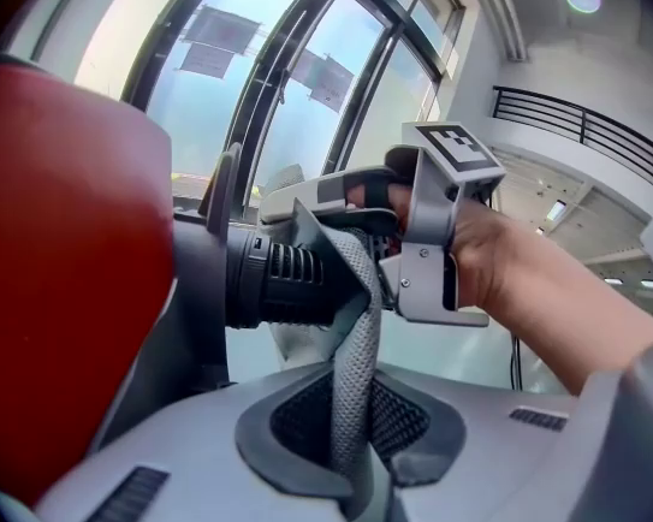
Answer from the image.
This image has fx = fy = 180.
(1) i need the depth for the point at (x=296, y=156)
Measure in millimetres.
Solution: approx. 1334 mm
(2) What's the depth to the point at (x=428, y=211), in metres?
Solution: approx. 0.113 m
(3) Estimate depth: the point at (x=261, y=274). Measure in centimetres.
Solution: approx. 11.0 cm
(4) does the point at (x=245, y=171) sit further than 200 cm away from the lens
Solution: no
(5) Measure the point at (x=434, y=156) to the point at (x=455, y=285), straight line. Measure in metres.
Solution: approx. 0.099 m
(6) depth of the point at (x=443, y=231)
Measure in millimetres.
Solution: approx. 113 mm
